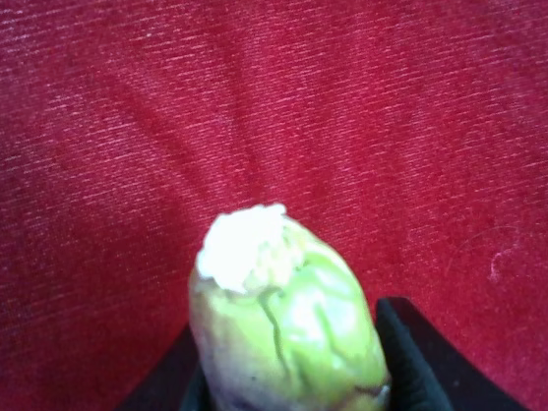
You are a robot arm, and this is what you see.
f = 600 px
Of pixel (246, 235) and pixel (444, 11), which lies nearer to the camera?
pixel (246, 235)
In this picture, how far from the camera is pixel (71, 18) (inches)?
6.3 in
Say whether pixel (10, 250) is located less than 3 in from the camera that shot this. Answer yes or no.
no
Is the gap between the camera and pixel (429, 31) smaller than 10 in? Answer yes or no.
yes
Find out if pixel (379, 223) is farther than 5.1 in from the camera
Answer yes or no.
yes
Please report the distance between the lens and pixel (308, 283). Answer in inches.
3.4 in
Not the pixel distance, the real one: how far is pixel (308, 283) from pixel (444, 11) (inches)?
4.9 in
